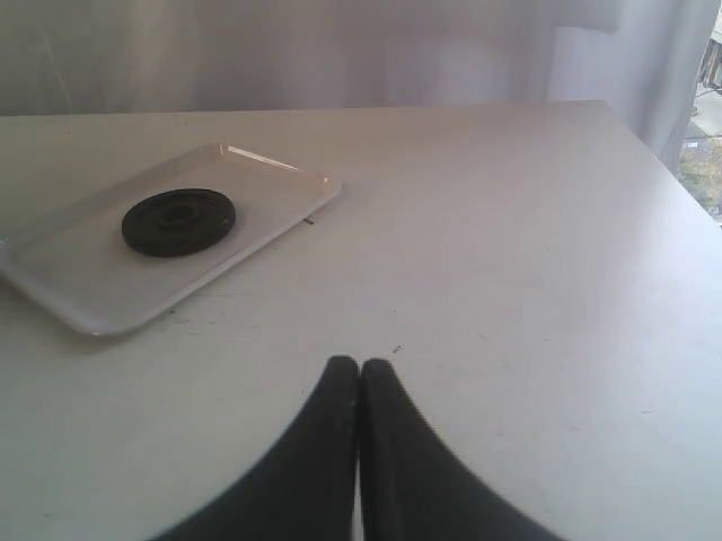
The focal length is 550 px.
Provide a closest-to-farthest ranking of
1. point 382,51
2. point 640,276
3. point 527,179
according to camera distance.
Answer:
point 640,276 < point 527,179 < point 382,51

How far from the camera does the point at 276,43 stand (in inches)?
27.80

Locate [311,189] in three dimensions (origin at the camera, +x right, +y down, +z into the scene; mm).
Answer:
(-47, -54, 545)

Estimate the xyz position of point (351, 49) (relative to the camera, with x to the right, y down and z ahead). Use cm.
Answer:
(-1.0, -24.8, 70.8)

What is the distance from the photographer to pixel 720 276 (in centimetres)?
40.2

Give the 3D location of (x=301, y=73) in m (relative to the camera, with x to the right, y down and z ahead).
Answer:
(-0.075, -0.223, 0.729)

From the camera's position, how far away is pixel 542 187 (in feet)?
1.727

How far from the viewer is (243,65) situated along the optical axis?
2.377 feet

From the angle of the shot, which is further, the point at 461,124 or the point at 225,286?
the point at 461,124

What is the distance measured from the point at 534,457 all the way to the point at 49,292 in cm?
35.8

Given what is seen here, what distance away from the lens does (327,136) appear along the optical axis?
2.157ft

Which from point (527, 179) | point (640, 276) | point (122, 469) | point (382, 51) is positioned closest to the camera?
point (122, 469)

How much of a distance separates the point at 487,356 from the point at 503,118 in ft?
1.298

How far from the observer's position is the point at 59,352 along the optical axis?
0.375m

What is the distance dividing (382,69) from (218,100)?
22.5cm

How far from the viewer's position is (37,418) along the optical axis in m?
0.330

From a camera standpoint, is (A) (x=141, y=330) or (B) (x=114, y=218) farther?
(B) (x=114, y=218)

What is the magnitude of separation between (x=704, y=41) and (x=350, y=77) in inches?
17.13

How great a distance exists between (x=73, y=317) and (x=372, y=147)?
1.166ft

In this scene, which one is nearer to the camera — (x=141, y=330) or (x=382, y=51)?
(x=141, y=330)

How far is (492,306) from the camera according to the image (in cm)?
39.2

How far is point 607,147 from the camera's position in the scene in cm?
58.5
